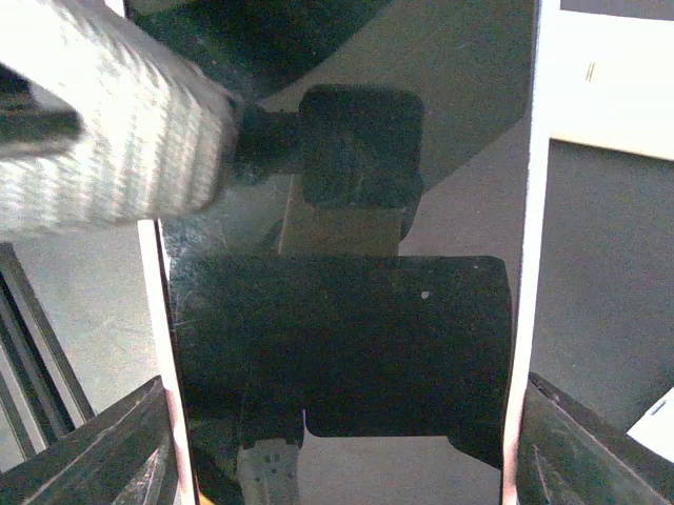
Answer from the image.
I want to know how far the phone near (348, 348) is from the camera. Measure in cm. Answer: roughly 8.5 centimetres
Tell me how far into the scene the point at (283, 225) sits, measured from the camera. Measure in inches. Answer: roughly 3.2 inches
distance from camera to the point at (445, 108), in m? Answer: roughly 0.076 metres
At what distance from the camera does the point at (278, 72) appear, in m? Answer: roughly 0.076 metres
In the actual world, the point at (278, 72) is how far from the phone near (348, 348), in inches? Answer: roughly 2.2 inches
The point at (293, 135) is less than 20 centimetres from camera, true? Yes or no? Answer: yes
